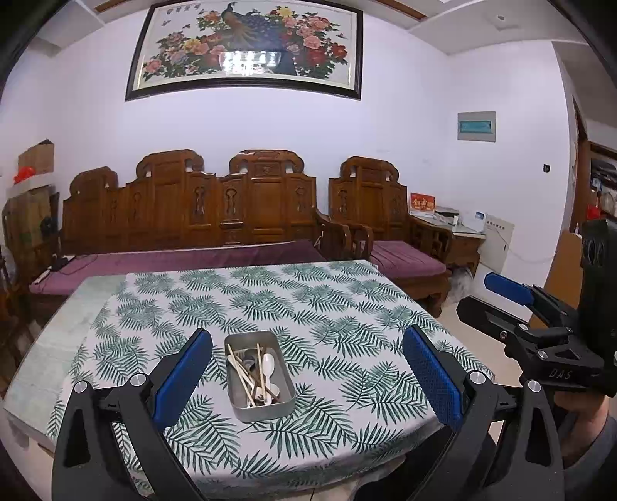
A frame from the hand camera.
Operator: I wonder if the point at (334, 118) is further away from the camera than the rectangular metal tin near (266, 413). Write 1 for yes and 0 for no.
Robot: 1
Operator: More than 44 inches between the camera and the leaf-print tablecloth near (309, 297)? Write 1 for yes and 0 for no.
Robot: 0
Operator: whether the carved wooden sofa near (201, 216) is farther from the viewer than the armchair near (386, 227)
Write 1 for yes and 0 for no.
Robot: 0
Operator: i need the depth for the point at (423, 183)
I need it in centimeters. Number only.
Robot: 190.2
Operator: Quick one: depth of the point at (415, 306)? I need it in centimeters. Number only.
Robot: 76.1
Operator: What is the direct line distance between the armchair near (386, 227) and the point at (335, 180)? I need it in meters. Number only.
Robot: 0.563
